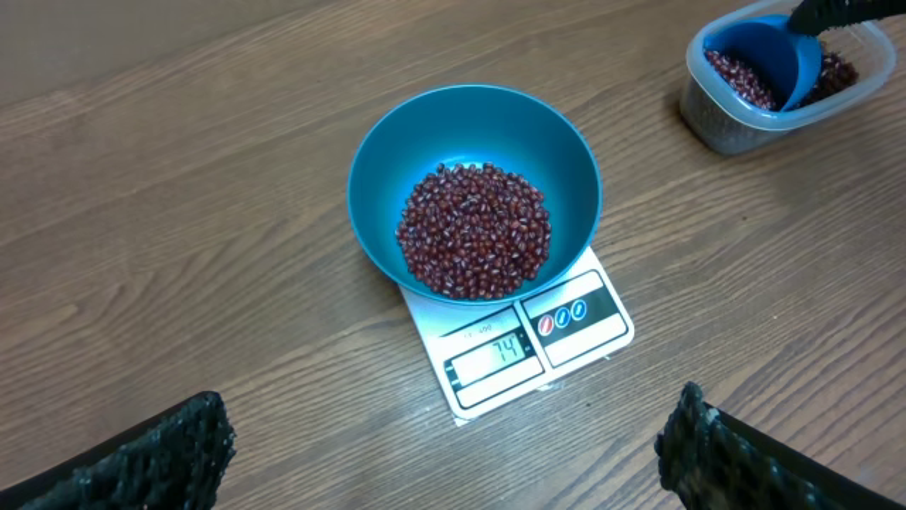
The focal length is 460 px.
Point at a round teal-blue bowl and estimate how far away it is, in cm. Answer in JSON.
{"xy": [467, 125], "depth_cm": 36.1}
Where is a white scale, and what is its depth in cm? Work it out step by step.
Pixel: (504, 347)
Endpoints: (430, 357), (608, 282)
Span in the image = sqrt((608 - 430)**2 + (357 - 282)**2) = 193 px
True span ~ 15.0 cm
Distance = focal length * true span / span in the image = 460 * 15.0 / 193 = 35.8 cm
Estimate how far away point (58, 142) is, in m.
0.451
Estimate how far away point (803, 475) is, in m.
0.063
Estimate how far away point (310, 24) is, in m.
0.510
